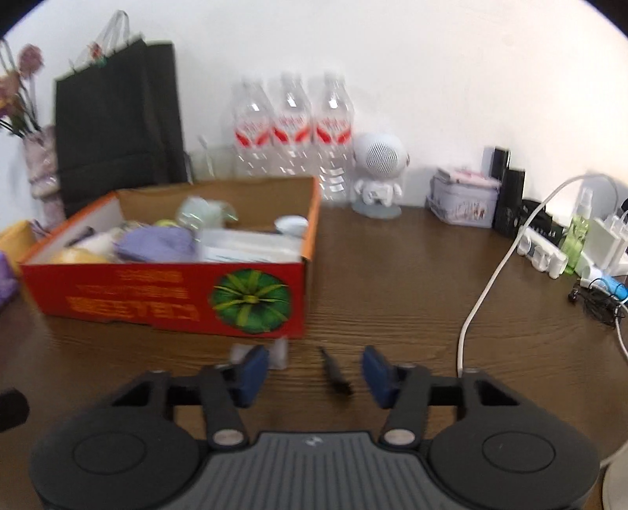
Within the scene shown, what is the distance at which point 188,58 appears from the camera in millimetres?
363

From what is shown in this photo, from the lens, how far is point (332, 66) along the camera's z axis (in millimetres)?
375

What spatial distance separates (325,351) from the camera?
213 mm

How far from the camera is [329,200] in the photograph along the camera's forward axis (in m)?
0.469

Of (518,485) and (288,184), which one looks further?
(288,184)

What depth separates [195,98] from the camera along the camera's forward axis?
1.341 ft

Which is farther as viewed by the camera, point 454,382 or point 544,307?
point 544,307

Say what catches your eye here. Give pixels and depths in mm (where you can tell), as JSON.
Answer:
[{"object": "purple cloth", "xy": [155, 245], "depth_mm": 252}, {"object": "black paper bag", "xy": [118, 118], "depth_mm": 326}, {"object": "pale green wrapped ball", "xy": [200, 212], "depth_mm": 320}, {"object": "small black clip", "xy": [336, 373], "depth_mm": 191}, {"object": "small clear packet", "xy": [279, 353]}, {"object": "wooden table", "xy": [393, 283], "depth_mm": 291}]

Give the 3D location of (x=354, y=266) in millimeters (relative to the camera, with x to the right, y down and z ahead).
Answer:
(41, -18, 317)

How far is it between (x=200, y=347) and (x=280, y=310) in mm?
73

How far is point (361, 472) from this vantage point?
1.79 inches

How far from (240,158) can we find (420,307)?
0.349 m

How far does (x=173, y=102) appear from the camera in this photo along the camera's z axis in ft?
1.284

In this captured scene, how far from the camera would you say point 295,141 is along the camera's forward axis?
0.402m

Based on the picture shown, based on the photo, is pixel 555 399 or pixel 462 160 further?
pixel 462 160

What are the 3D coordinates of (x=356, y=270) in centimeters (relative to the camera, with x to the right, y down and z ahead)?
(4.3, -1.4, 31.0)

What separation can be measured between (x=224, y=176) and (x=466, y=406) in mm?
483

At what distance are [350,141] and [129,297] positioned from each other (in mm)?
366
